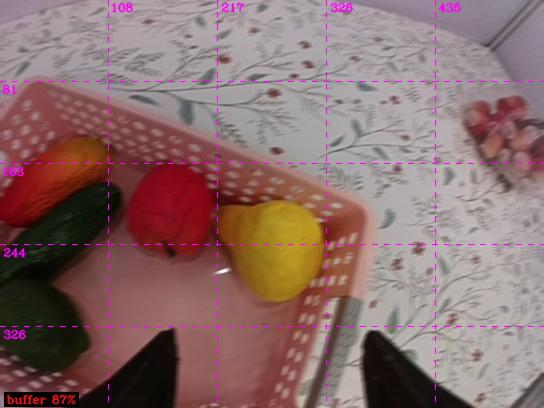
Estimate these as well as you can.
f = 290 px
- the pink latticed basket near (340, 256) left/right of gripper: right
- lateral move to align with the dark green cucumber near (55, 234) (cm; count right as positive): -16
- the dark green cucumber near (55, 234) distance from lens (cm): 18
